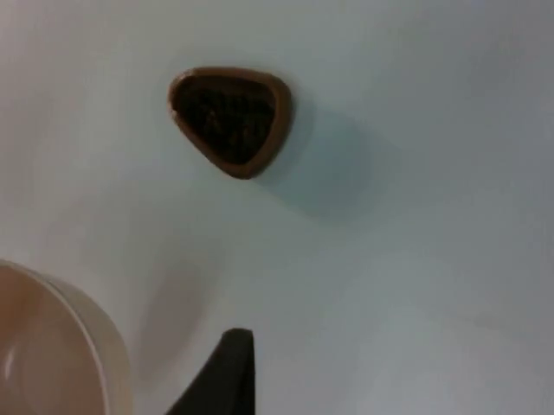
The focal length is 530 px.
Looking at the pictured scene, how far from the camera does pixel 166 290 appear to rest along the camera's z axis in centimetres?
40.1

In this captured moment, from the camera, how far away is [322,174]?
1.241 ft

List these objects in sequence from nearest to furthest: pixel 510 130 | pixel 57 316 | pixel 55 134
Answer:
pixel 510 130 → pixel 57 316 → pixel 55 134

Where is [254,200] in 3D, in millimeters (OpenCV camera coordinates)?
(-16, -17, 387)

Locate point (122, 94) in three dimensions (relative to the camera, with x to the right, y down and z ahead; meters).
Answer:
(-0.121, -0.101, 0.419)

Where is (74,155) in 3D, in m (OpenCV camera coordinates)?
(-0.161, -0.054, 0.425)

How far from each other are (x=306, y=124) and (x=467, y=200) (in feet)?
0.405

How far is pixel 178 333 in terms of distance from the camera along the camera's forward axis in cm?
39.7

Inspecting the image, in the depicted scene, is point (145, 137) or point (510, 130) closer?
point (510, 130)

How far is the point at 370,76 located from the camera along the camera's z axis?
1.229ft

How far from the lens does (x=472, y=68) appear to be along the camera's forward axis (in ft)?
1.178

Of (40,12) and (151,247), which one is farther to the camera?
(40,12)

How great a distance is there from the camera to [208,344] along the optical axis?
1.282 feet

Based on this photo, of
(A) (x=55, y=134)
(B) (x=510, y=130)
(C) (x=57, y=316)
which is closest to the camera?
(B) (x=510, y=130)

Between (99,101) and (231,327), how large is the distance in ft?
0.681

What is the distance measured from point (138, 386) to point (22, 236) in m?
0.155

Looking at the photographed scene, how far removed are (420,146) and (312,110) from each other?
81mm

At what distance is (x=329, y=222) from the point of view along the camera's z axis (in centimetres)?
37.5

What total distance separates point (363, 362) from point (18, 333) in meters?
0.254

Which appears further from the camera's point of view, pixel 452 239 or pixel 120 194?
pixel 120 194

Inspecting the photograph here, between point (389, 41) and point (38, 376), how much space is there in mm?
354

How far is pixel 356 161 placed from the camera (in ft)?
1.224

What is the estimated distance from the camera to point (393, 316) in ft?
1.183
